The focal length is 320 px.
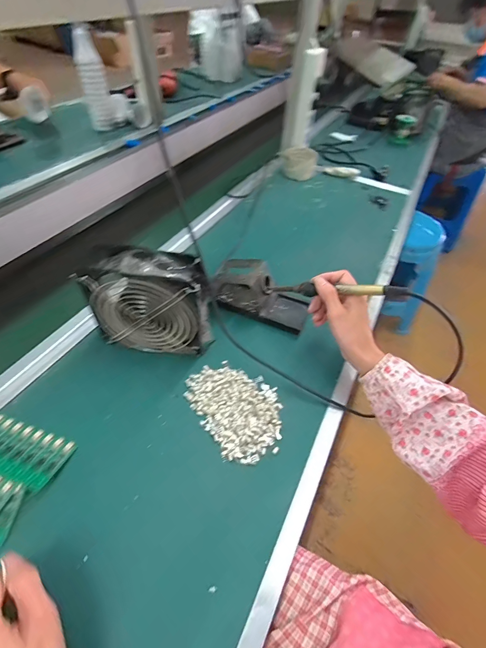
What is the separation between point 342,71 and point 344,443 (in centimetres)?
240.2

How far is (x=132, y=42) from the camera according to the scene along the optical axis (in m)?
0.973

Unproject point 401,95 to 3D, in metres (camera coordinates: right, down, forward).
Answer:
(0.641, -0.924, 1.264)

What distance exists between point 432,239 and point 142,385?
1.359 metres

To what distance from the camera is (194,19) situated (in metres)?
1.829

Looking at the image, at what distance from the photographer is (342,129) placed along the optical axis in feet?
3.779

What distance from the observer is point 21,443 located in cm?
37.3

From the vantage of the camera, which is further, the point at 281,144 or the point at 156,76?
the point at 156,76

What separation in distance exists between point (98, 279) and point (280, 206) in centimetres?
56.5

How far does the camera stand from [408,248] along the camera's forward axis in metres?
1.292

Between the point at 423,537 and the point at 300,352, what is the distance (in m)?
0.940

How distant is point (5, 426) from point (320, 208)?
770 millimetres

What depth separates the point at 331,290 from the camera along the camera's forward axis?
41.2 cm

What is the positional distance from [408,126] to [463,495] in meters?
1.233

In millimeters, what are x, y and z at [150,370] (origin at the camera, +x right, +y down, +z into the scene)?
(-133, 67, 463)

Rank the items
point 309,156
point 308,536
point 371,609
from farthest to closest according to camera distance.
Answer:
point 308,536
point 309,156
point 371,609

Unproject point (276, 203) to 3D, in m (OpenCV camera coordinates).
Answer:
(0.088, -0.310, 0.813)

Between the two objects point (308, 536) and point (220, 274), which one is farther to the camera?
point (308, 536)

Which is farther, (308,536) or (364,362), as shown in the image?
(308,536)

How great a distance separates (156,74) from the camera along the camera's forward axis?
1032 mm

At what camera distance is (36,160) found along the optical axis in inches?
34.98

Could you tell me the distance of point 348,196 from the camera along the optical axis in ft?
2.752

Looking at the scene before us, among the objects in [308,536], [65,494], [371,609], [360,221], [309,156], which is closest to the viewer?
[65,494]
